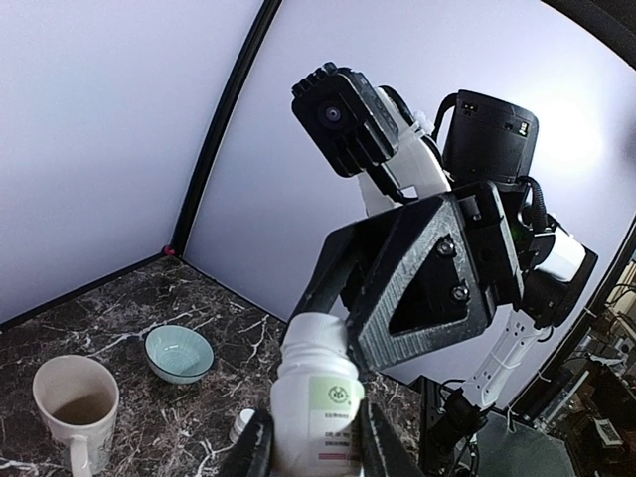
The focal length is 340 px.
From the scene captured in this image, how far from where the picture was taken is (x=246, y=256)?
2.765 feet

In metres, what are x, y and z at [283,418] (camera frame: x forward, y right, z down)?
(0.083, -0.007, 0.048)

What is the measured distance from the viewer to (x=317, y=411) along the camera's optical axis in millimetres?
82

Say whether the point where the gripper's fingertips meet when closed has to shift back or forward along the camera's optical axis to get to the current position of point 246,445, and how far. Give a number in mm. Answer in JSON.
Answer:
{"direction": "back", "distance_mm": 22}

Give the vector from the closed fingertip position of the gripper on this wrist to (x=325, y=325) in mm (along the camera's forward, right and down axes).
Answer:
(11, 3, -27)

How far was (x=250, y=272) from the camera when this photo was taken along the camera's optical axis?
33.25 inches

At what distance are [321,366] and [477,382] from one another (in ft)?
1.784

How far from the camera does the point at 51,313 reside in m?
0.465

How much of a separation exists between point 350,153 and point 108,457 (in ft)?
1.389

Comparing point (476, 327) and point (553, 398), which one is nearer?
point (476, 327)

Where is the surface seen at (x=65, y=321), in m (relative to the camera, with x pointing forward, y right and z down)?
(0.470, -0.419, 0.140)

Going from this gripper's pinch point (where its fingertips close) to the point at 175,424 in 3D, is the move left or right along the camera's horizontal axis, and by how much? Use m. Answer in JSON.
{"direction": "left", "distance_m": 0.195}

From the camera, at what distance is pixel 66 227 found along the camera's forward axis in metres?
0.489

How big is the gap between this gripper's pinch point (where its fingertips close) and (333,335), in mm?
27

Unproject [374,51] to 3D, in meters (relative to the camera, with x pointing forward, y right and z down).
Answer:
(0.649, 0.139, -0.406)

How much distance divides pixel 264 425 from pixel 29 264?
22.53 inches

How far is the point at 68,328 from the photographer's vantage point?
18.17 inches

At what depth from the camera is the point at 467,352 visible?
74.7 cm

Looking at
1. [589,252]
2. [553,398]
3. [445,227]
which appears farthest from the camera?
[553,398]

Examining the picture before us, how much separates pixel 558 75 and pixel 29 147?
0.967 metres

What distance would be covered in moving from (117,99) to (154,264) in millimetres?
406

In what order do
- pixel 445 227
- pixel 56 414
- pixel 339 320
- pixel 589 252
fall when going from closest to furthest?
pixel 339 320 < pixel 445 227 < pixel 56 414 < pixel 589 252

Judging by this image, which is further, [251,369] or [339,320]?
[251,369]

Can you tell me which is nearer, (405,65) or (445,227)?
(445,227)

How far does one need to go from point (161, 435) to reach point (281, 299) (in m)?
0.483

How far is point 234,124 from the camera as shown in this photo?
792 mm

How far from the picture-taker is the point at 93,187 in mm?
518
